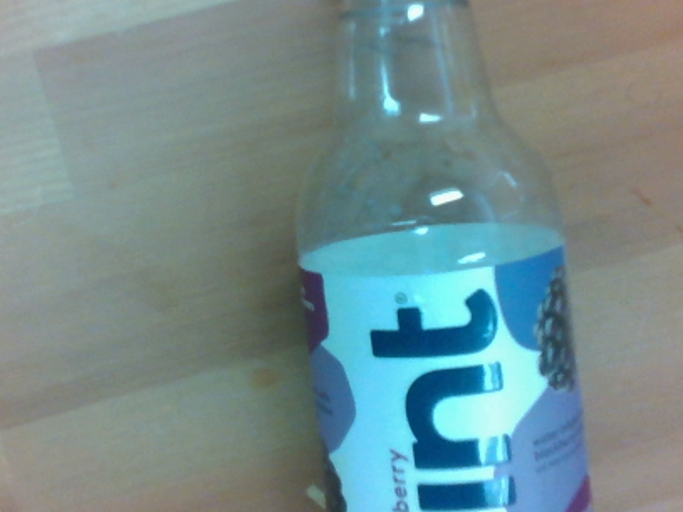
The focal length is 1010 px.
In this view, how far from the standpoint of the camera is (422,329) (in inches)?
8.45

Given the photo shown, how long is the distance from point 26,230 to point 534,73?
13.6cm

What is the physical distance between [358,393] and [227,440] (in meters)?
0.062

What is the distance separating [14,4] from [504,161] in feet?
0.412

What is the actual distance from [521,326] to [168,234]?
0.310 feet

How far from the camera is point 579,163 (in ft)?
0.885

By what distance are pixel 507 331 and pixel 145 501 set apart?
0.113 meters

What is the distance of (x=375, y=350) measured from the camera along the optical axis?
219 millimetres

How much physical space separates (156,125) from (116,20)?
2.8 centimetres

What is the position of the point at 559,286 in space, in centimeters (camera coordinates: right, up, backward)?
(4.7, -0.6, -22.5)

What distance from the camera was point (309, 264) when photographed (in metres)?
0.228

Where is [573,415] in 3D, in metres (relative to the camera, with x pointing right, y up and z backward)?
(0.050, -0.034, -0.228)

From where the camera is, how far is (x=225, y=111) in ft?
0.840

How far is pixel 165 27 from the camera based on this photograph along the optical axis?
0.251 metres

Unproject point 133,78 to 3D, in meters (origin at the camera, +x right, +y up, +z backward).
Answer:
(-0.052, 0.045, -0.252)

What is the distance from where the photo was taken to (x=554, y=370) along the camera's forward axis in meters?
0.223

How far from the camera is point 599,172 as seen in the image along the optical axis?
271 millimetres

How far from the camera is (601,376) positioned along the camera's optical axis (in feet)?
0.924
